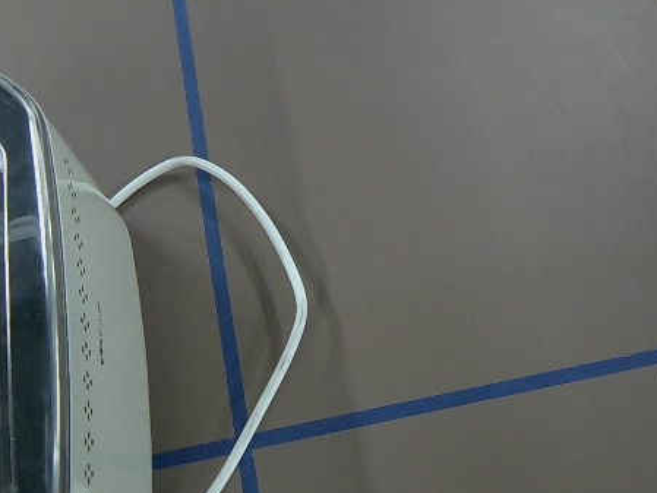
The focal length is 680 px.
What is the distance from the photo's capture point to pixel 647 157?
0.511 m

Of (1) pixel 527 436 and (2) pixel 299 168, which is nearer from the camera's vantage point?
(1) pixel 527 436

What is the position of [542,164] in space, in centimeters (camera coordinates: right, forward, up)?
(16.2, 50.8, 6.2)

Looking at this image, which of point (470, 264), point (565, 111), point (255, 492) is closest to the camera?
point (255, 492)

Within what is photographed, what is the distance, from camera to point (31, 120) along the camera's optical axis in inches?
12.15

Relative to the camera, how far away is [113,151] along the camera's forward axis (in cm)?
50.4

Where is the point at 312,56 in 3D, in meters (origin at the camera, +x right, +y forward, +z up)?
(-0.012, 0.532, 0.149)

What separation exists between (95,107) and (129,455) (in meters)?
0.270

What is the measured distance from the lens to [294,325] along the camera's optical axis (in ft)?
1.456

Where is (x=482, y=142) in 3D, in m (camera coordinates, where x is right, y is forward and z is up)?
(0.117, 0.512, 0.079)

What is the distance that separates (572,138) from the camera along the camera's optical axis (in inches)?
20.29

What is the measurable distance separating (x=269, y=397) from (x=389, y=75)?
0.862 ft

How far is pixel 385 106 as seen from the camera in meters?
0.520

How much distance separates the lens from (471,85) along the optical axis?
527 mm

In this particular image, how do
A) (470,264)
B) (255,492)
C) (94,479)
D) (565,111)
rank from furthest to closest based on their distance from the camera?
(565,111) → (470,264) → (255,492) → (94,479)

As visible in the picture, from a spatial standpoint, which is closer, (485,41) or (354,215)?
(354,215)

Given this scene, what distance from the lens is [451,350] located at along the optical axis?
46.4cm

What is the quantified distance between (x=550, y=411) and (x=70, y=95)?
41.4 cm

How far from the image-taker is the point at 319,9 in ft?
1.788

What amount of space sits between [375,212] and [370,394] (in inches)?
5.11

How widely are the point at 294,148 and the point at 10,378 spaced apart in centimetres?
28.3

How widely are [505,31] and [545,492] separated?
0.351 m

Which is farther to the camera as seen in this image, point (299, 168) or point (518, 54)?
point (518, 54)
